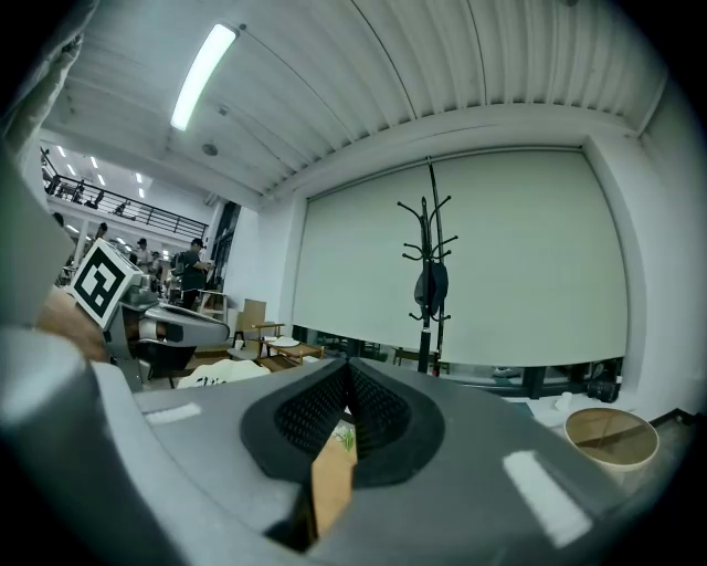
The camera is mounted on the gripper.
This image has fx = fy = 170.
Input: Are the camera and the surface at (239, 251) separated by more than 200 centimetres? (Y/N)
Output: Y
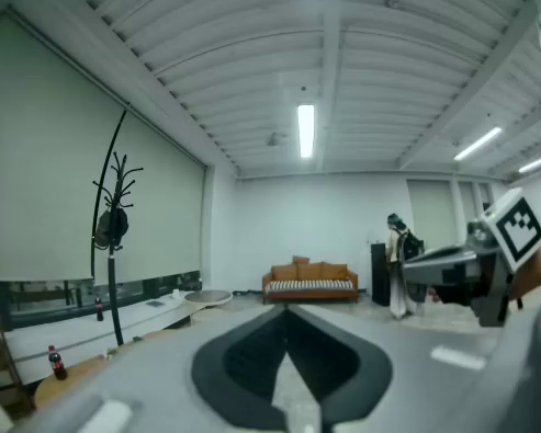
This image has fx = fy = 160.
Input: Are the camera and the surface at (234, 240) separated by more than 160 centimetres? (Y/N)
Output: Y
